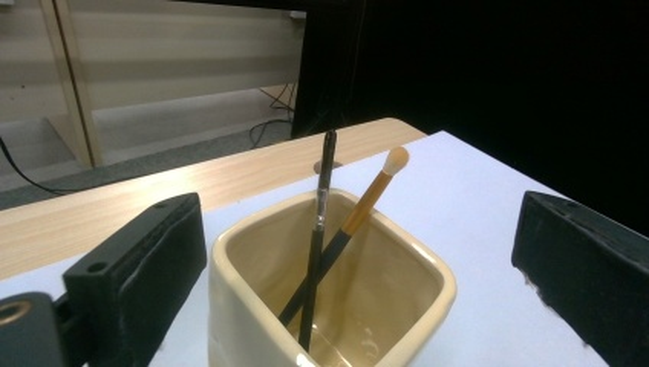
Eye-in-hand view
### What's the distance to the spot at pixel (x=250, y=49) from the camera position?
The camera is 148.8 cm from the spot at pixel (x=250, y=49).

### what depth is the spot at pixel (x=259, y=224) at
Roughly 14.5 cm.

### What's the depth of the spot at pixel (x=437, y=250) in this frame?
It's 31.9 cm away.

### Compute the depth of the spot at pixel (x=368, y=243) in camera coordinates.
Roughly 17.3 cm.

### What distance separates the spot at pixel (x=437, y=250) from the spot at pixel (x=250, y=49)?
141.7 cm or so.

